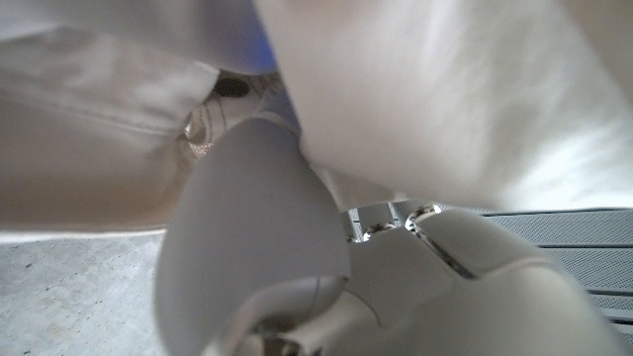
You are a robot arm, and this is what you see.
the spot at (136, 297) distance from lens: 70.9 cm
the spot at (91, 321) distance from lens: 61.5 cm
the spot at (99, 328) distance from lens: 62.9 cm
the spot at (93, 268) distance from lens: 62.4 cm
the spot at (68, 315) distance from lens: 57.9 cm
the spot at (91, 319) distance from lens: 61.5 cm
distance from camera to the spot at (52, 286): 56.0 cm
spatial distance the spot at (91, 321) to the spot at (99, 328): 3.1 cm
